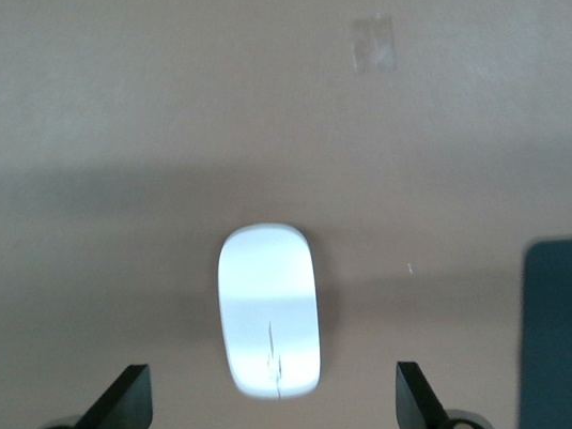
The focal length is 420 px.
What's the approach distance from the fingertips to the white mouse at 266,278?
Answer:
9.3 cm.
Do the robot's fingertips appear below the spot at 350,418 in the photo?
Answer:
No.
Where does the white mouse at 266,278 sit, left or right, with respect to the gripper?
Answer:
Left.
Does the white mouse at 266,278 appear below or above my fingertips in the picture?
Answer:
Above.
